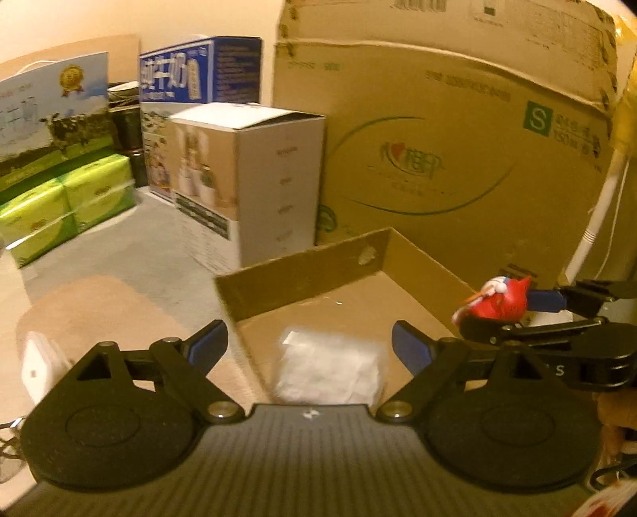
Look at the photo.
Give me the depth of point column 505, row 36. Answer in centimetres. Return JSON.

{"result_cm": 17.4}

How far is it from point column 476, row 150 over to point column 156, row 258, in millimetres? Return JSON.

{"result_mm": 397}

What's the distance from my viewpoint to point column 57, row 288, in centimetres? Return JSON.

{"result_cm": 28.2}

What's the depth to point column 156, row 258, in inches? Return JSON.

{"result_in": 14.1}

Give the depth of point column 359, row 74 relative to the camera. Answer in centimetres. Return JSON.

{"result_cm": 27.1}

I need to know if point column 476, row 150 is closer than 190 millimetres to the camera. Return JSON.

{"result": false}

